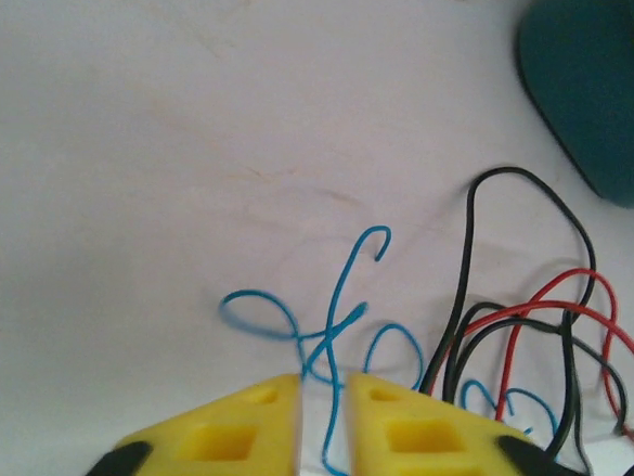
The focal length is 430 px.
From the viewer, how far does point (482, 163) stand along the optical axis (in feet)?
0.689

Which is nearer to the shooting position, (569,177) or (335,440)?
(335,440)

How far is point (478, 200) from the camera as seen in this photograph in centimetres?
20.7

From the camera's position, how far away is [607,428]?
241 mm

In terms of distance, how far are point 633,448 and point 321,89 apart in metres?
0.275

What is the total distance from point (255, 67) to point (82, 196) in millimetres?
75

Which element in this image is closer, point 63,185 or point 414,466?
point 414,466

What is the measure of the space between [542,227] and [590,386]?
95mm

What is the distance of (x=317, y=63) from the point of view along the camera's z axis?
16.9 cm

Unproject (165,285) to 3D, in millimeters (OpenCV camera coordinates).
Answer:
(-48, 15, 134)

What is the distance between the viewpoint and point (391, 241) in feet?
0.586

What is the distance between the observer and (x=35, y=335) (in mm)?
116

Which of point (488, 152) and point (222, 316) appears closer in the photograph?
point (222, 316)

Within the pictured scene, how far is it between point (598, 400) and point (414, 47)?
218 millimetres

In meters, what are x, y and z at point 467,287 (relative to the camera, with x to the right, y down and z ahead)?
(0.070, 0.023, 0.198)

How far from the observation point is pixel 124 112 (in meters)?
0.132

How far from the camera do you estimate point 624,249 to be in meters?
0.267

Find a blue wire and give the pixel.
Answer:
(331, 326)
